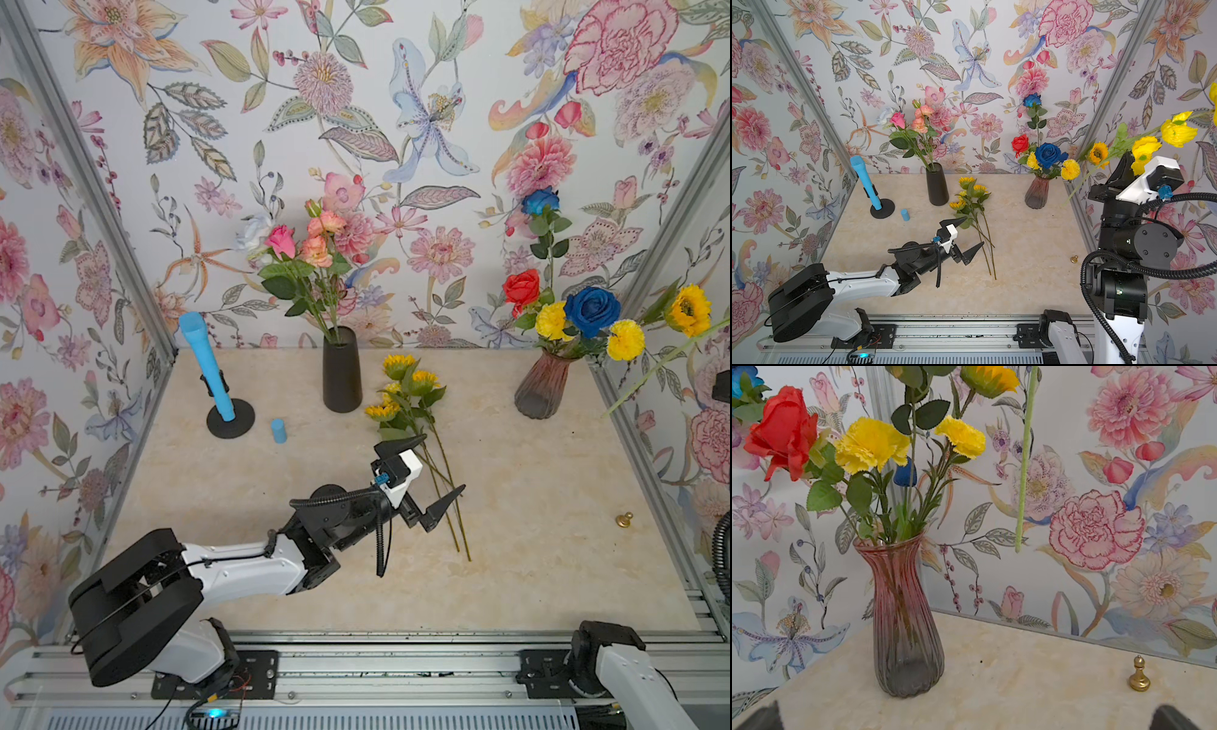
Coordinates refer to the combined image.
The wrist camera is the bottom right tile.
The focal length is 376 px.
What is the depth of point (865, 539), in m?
0.509
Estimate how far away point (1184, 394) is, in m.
0.523
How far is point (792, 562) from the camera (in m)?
0.647
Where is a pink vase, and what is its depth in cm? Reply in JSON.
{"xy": [903, 618], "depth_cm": 51.7}
